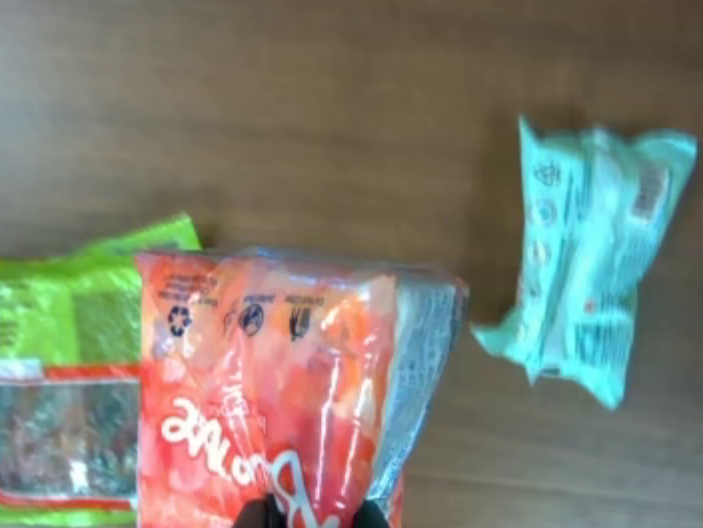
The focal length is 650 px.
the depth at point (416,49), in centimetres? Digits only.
31.8
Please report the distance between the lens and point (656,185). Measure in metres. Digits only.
0.304
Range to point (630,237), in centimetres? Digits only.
30.5
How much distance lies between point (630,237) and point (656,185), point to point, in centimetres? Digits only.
2.6
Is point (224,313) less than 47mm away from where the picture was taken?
no
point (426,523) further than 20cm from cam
yes
